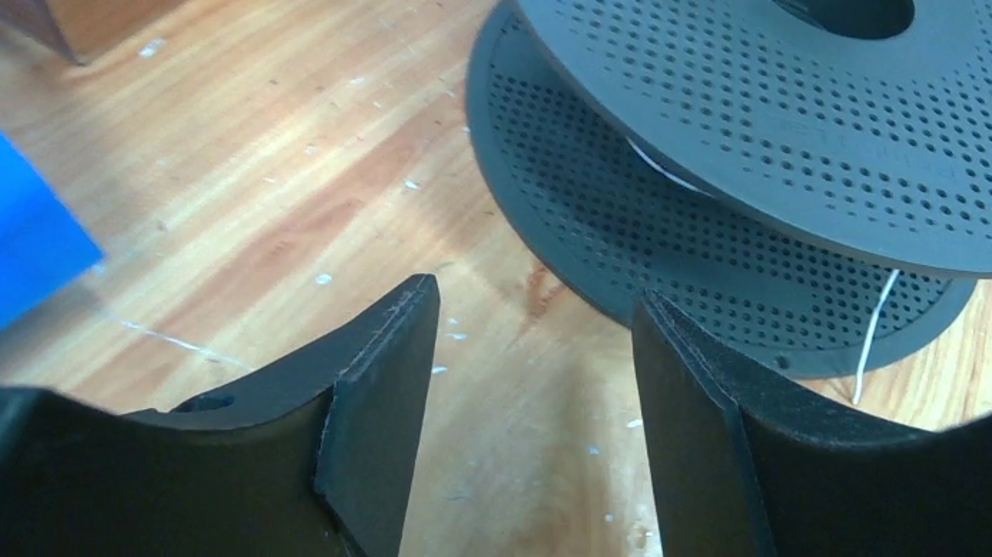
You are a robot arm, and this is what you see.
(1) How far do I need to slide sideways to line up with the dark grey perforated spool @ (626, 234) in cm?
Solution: Right: 2.7 cm.
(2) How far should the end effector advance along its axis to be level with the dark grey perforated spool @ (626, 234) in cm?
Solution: Approx. 3.8 cm.
